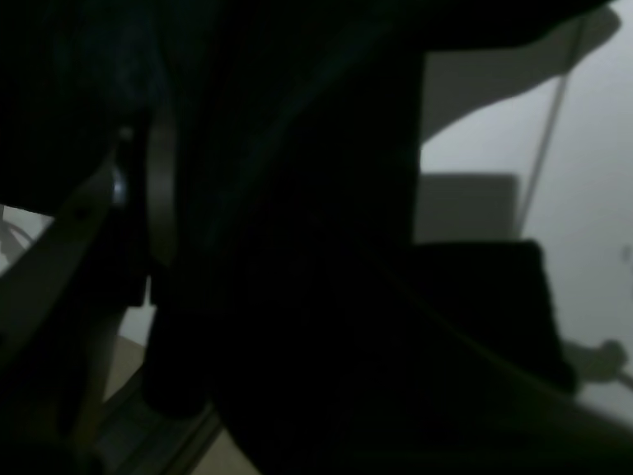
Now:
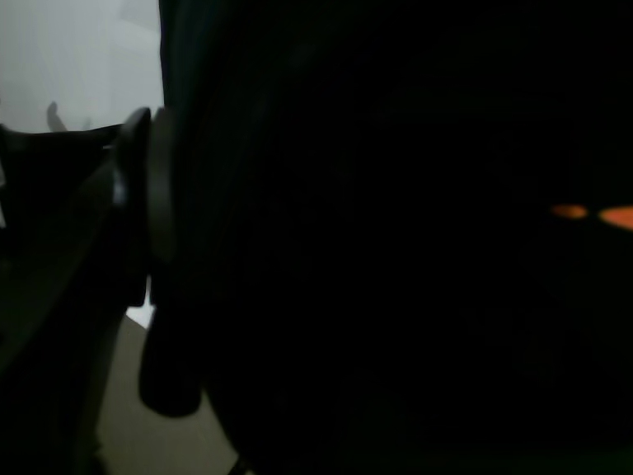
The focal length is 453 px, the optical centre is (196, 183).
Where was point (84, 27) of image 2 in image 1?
out of view
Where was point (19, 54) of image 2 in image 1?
out of view
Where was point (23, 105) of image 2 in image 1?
out of view
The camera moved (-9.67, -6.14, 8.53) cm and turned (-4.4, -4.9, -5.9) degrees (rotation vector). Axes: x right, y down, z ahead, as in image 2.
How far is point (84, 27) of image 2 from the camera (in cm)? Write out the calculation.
Same point in image 1: out of view, so can't triangulate
Depth by eye ≈ 24.3 cm
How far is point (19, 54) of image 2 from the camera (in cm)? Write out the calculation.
Same point in image 1: out of view, so can't triangulate
Depth by eye ≈ 28.2 cm
